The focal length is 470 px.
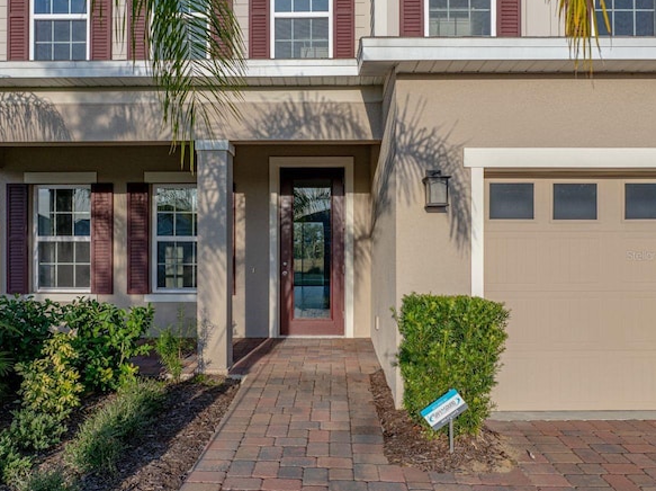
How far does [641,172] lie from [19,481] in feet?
17.4

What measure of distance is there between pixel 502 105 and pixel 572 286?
1.76 metres

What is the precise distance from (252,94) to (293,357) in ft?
10.5

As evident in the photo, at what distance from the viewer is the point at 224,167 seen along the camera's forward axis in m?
5.35

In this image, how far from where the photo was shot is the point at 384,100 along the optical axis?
511 centimetres

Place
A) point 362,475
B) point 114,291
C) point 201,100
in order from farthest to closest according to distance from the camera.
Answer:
1. point 114,291
2. point 201,100
3. point 362,475

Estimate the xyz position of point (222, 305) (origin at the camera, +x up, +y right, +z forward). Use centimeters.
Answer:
(-68, -120, 534)

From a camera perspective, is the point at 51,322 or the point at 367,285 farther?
the point at 367,285

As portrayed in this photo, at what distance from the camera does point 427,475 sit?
310 cm

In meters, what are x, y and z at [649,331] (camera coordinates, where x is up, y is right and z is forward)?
(-0.79, 2.93, 4.36)

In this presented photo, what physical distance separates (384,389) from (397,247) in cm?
150

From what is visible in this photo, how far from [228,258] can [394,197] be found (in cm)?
214

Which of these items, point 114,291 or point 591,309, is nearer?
point 591,309

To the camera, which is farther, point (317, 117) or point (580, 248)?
point (317, 117)

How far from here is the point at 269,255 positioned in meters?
7.18

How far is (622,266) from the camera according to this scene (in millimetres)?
4374

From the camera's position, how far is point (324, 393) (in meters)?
4.66

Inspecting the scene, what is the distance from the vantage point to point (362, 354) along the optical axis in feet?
20.2

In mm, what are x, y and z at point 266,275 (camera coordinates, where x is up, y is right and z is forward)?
(-455, -943, 7195)

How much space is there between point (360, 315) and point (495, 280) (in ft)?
10.2

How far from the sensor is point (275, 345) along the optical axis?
264 inches

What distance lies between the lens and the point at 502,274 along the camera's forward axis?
172 inches

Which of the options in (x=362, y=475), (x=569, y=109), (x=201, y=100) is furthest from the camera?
(x=201, y=100)
